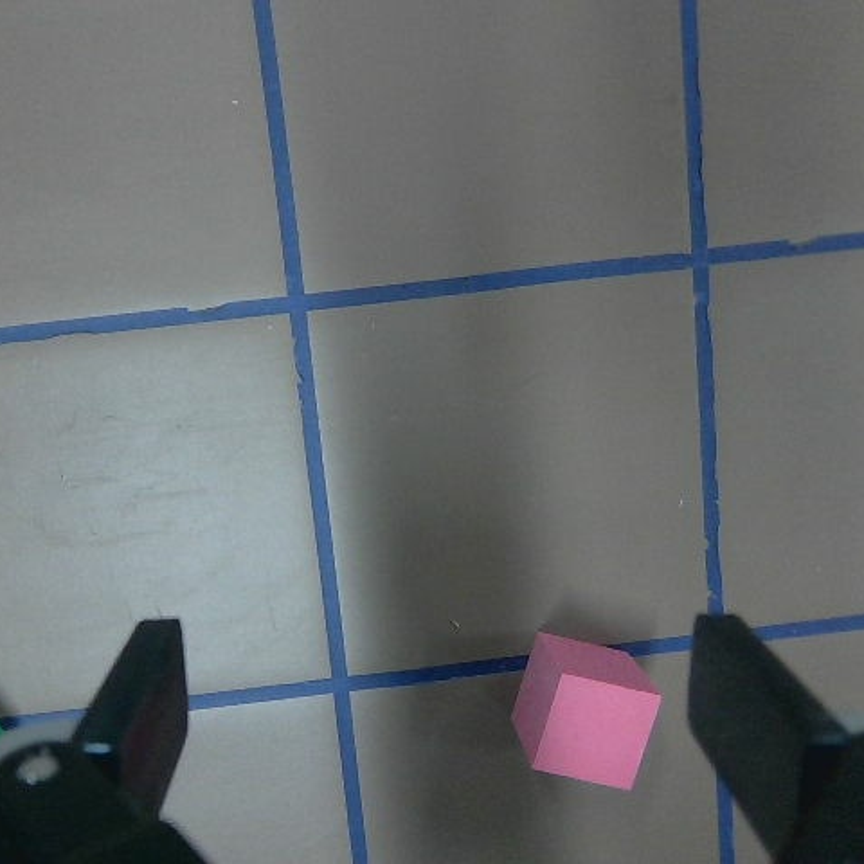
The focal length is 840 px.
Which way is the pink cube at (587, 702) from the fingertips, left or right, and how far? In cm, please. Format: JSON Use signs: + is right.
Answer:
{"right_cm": 10.1}
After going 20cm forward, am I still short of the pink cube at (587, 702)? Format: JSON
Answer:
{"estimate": true}
